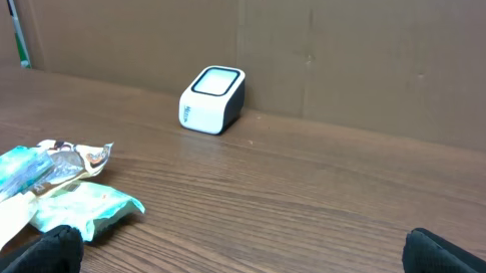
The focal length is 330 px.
Should a centred tool travel towards or away from the right side of the frame to grab the snack bag at (6,176)?
1) towards
2) away from
Answer: 2
Which direction, right or left, would you tug the teal pack at (86,206) to get it farther from the middle of the image?
1) left
2) right
Answer: 1
Is the snack bag at (6,176) lost if only the right half of the frame is kept?
1) no
2) yes
Answer: 2
